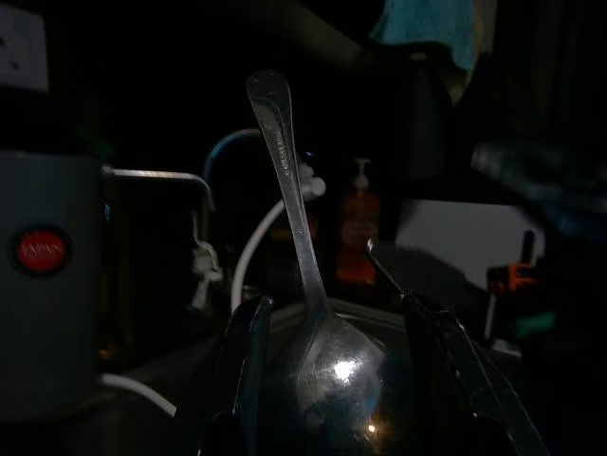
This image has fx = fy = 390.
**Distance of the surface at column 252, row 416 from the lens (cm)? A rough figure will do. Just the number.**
8

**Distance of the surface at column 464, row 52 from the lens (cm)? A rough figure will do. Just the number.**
62

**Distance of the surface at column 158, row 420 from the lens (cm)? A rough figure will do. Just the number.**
44

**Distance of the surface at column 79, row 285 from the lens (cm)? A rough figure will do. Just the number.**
36

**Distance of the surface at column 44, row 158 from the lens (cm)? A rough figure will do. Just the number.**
33

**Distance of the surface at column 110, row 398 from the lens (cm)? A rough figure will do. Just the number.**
41

